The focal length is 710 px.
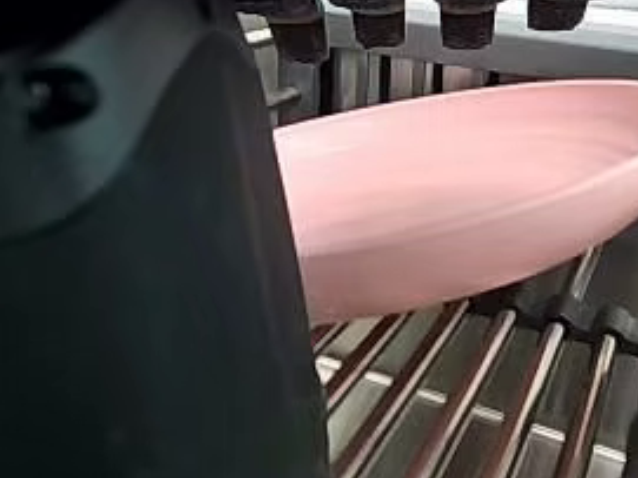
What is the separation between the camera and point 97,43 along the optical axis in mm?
47

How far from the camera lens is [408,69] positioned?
33.2 centimetres

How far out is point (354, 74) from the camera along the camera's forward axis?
34.7 cm

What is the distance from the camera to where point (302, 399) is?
7.5cm

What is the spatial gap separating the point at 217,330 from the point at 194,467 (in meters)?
0.010

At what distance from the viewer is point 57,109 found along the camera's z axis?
0.046 metres

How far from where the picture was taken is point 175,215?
0.054 metres

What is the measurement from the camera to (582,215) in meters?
0.152

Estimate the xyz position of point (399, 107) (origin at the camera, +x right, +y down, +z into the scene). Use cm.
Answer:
(3.6, -5.9, 31.3)

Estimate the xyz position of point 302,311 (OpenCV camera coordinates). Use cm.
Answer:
(-0.2, 0.8, 7.7)

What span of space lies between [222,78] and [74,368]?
0.025 metres

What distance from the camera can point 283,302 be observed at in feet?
0.233

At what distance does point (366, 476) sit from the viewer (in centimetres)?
21.4

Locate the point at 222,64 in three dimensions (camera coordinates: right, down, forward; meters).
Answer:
(-0.008, -0.015, 0.061)

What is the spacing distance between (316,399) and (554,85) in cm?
22.8

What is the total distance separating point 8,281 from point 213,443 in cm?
2.1
